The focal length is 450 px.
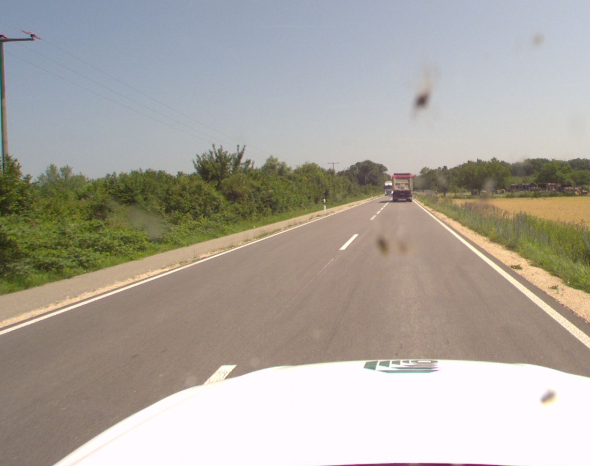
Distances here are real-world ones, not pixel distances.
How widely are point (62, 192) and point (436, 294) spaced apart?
100.0ft

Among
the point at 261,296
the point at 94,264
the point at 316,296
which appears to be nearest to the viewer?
the point at 316,296

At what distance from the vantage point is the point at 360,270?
8689 millimetres

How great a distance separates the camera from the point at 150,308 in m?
7.11

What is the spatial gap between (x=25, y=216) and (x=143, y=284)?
75.8ft

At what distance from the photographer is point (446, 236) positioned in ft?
45.9

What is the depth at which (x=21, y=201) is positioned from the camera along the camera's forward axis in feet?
96.4

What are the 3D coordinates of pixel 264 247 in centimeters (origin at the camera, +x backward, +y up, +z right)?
(-1438, -38, -74)

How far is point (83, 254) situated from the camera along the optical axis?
14109mm

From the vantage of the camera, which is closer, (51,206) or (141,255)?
(141,255)

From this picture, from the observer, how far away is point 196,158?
136 feet

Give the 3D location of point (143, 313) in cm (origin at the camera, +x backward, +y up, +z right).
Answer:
(-687, -104, -191)

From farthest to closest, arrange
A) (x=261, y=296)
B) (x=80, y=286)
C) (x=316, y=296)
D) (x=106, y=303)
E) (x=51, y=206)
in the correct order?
(x=51, y=206) → (x=80, y=286) → (x=106, y=303) → (x=261, y=296) → (x=316, y=296)

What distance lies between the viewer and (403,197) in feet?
185

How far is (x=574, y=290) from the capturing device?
6.51 meters

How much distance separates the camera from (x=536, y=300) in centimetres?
575

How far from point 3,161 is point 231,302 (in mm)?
26959

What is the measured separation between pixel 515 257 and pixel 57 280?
35.7 feet

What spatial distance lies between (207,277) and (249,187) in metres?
20.1

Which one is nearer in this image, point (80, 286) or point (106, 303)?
point (106, 303)

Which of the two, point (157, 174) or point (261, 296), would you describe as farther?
point (157, 174)

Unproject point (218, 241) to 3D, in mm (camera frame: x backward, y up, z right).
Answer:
(-19710, -296, -2821)

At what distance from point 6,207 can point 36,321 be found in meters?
24.3
